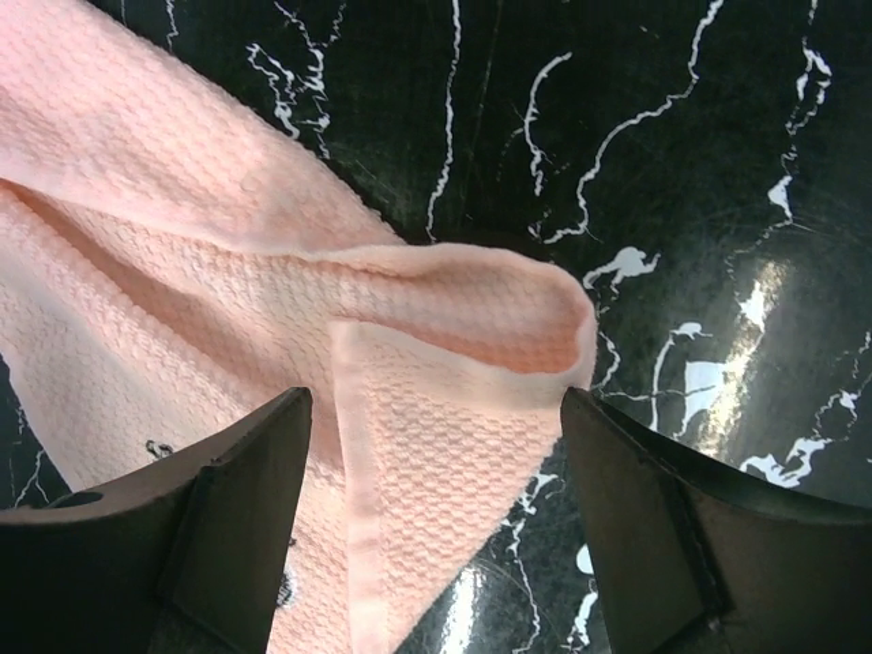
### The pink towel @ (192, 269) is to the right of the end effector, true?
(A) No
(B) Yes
A

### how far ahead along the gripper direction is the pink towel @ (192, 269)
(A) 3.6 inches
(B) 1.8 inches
B

